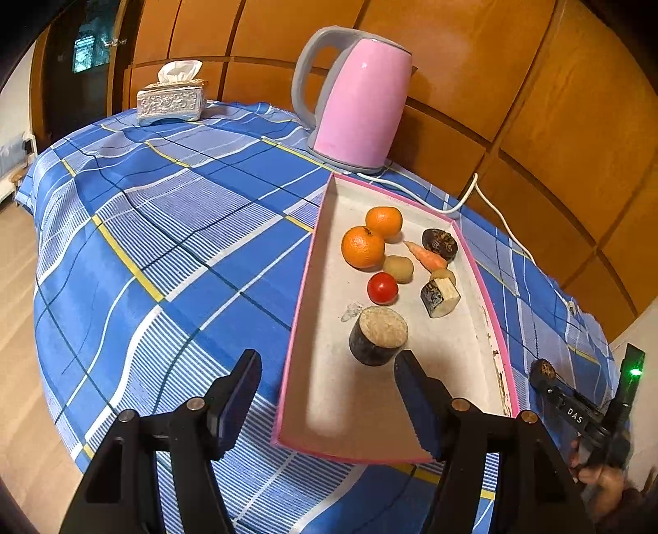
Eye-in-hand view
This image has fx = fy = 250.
If the cherry tomato near (382, 286) and the pink electric kettle swapped places, would the cherry tomato near (382, 286) look smaller to the camera afterward? Return JSON. Answer: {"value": "yes"}
Would panning the wrist camera slightly left bring the tissue box near (161, 101) nearer the image centre? Return JSON. Answer: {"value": "yes"}
If this picture were rotated 90 degrees counterclockwise, which of the pink electric kettle or the cherry tomato near (382, 286) would be further left? Return JSON. Answer: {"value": "the pink electric kettle"}
Which way does the tissue box near (161, 101) travel if it's shoved outward, away from the photo's middle, right or left? Return JSON. Answer: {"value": "left"}
